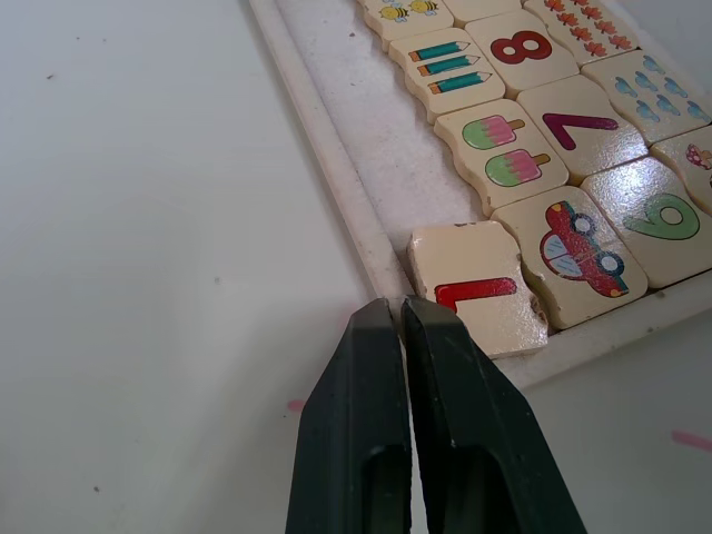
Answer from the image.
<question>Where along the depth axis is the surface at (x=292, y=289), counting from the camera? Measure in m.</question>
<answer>0.114 meters</answer>
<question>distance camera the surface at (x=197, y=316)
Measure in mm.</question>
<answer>111 millimeters</answer>
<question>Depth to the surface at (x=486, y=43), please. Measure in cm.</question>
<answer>14.8 centimeters</answer>
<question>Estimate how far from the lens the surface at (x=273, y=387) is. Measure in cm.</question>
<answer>10.4 centimeters</answer>
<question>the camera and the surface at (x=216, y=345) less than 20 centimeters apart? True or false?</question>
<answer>true</answer>
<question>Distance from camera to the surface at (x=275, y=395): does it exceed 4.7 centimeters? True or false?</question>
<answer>true</answer>
